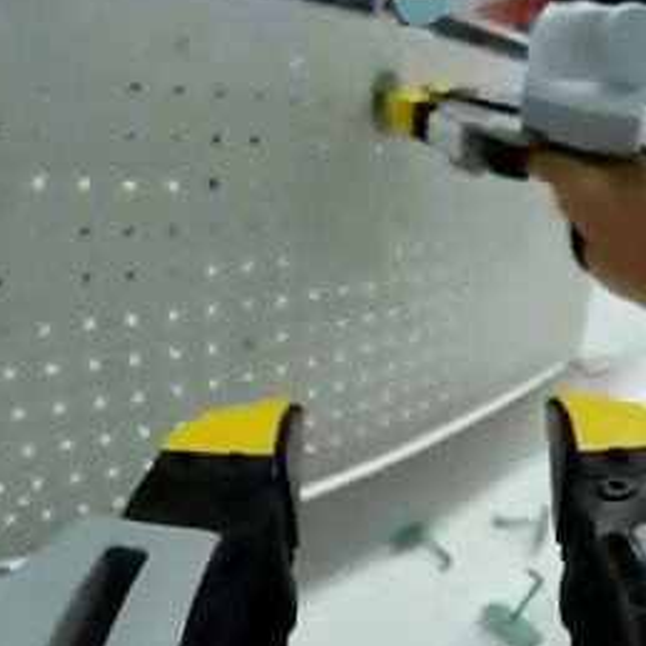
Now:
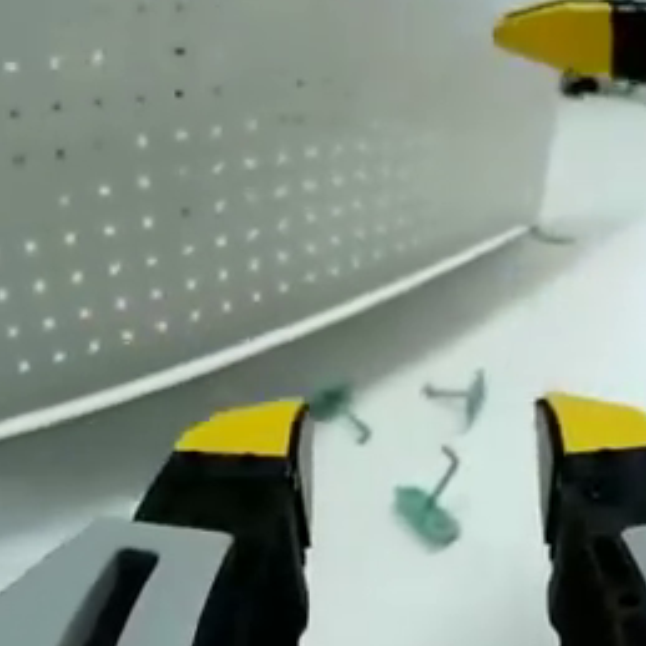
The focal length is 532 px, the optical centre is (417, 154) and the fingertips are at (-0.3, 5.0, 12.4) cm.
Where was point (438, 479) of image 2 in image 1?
[522, 597]
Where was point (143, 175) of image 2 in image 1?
[210, 303]
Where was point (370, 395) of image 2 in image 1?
[445, 525]
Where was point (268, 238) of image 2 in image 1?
[326, 368]
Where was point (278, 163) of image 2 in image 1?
[338, 296]
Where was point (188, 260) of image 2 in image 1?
[248, 387]
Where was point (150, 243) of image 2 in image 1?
[214, 368]
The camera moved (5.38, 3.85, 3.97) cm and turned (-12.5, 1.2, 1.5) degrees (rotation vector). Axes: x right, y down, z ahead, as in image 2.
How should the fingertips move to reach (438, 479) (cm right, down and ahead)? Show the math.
In image 1: (522, 597)
Lens distortion: too large to triangulate
Depth by eye ~ 27.4 cm
Right of the camera ~ 1.3 cm
Down from the camera ~ 19.4 cm
Offset = (right, down, depth) - fingertips = (1.3, 19.4, 27.4) - (-0.3, 5.0, 12.4) = (1.6, 14.4, 15.0) cm
Between the fingers? no
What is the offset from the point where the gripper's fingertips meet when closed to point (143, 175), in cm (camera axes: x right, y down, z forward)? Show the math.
In image 1: (210, 303)
Lens distortion: too large to triangulate
Depth by eye ~ 28.9 cm
Right of the camera ~ -16.4 cm
Down from the camera ~ 1.3 cm
Offset = (right, down, depth) - fingertips = (-16.4, 1.3, 28.9) - (-0.3, 5.0, 12.4) = (-16.1, -3.7, 16.5) cm
Between the fingers? no
